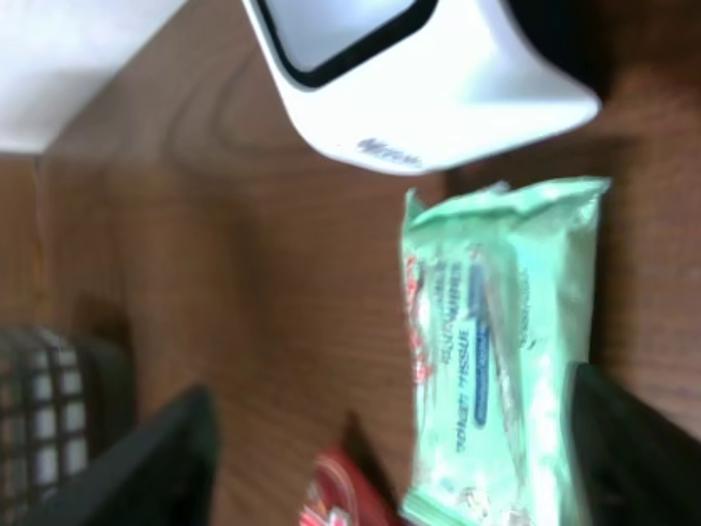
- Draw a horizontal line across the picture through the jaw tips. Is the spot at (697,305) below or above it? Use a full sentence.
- In the picture, the spot at (697,305) is above the jaw tips.
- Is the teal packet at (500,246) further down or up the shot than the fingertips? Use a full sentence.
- In the shot, the teal packet at (500,246) appears further up.
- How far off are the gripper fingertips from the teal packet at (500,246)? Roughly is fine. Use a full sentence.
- The straight-line distance between the gripper tips and the teal packet at (500,246) is 3 in.
